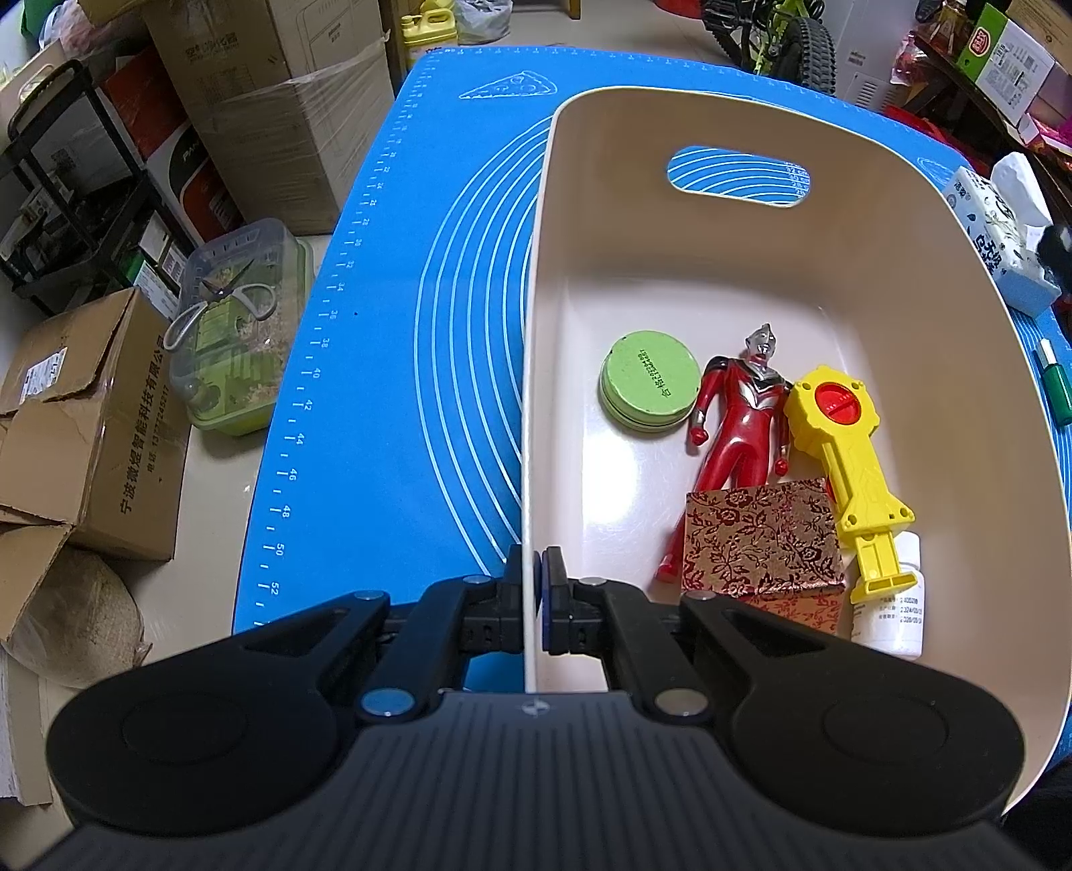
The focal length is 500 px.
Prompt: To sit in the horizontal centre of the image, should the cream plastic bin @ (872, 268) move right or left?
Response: Left

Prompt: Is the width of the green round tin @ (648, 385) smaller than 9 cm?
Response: Yes

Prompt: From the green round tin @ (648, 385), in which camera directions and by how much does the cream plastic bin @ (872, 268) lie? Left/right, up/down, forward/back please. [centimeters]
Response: Right: 13.9 cm / up: 7.2 cm / back: 0.4 cm

